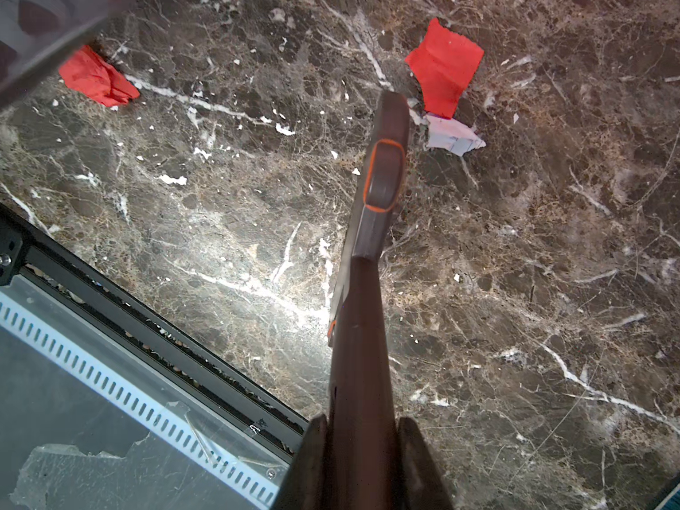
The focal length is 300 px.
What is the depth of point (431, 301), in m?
0.325
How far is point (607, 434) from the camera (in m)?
0.327
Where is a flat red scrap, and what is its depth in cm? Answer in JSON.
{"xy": [443, 66], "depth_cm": 28.2}
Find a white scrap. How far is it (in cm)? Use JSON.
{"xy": [450, 136], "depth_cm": 27.7}
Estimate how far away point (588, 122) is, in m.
0.289
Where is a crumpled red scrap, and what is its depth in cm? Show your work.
Pixel: (98, 80)
Edge pixels: (86, 96), (112, 66)
Span in the image = sqrt((112 - 86)^2 + (96 - 66)^2) = 40 px
Actual span ≈ 4.0 cm
Depth = focal length * actual span / span in the image = 300 * 4.0 / 40 = 30.0 cm
